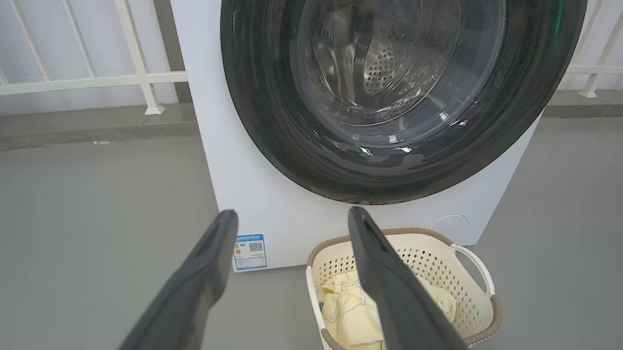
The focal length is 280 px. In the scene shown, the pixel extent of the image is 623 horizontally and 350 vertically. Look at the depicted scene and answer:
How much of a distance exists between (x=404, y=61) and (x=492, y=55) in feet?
0.394

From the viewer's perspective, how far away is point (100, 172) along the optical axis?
2.983ft

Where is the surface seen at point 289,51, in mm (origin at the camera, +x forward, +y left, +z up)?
(360, 28, 160)

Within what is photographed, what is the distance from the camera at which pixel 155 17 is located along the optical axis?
96.6 cm

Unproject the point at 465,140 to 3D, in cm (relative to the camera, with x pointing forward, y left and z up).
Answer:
(44.8, -24.3, 5.4)

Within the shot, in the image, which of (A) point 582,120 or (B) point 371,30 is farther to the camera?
(A) point 582,120

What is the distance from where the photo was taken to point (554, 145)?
114.7cm

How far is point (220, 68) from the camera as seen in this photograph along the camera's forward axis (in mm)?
352

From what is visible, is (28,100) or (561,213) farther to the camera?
(28,100)

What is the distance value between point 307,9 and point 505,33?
10.57 inches

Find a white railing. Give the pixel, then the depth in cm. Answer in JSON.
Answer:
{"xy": [51, 83], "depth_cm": 98.9}

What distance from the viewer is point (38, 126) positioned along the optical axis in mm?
1041

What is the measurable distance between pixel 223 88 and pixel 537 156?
1200mm

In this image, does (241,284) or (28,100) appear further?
(28,100)

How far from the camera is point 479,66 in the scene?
42.2cm

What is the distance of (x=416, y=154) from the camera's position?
45.8 centimetres

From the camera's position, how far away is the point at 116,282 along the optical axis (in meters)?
0.581

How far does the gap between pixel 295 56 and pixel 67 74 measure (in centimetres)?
113.7
